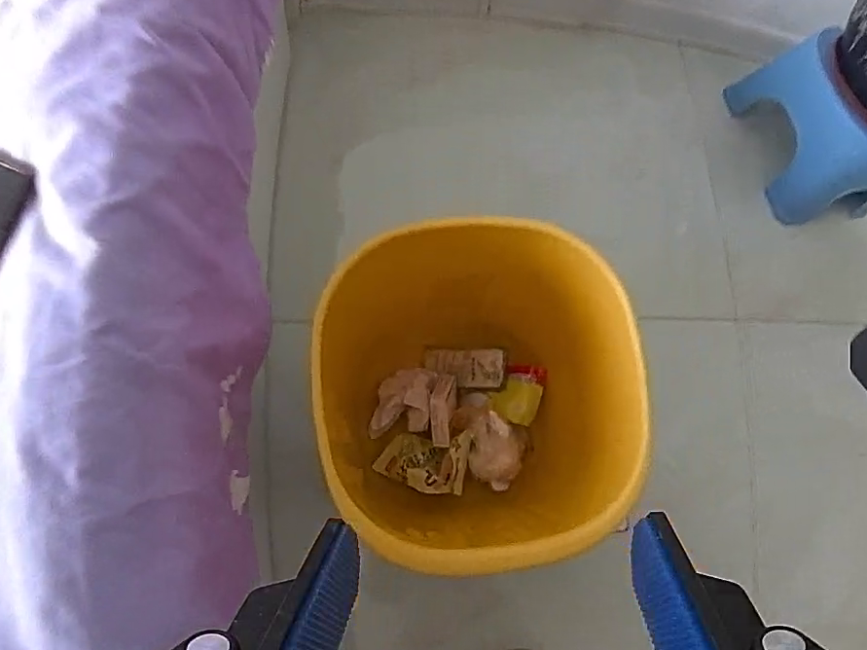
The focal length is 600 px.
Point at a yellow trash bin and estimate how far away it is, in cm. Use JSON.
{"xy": [523, 289], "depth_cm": 47.7}
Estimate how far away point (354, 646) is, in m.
0.670
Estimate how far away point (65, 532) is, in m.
0.210
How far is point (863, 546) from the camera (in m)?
0.820
